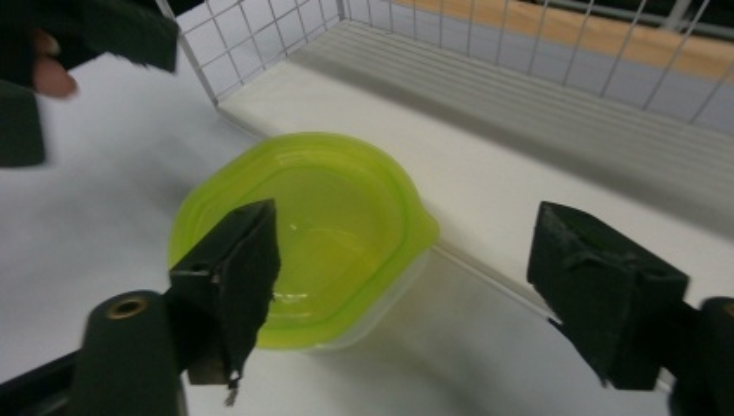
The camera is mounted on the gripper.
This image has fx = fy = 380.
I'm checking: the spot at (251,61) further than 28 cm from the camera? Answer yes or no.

yes

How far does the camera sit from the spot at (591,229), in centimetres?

8.5 cm

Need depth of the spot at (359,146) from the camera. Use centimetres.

17.7 cm

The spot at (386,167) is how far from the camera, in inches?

6.6 in

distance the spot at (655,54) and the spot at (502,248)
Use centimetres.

27.2 cm

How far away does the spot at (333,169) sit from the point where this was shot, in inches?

7.1 in

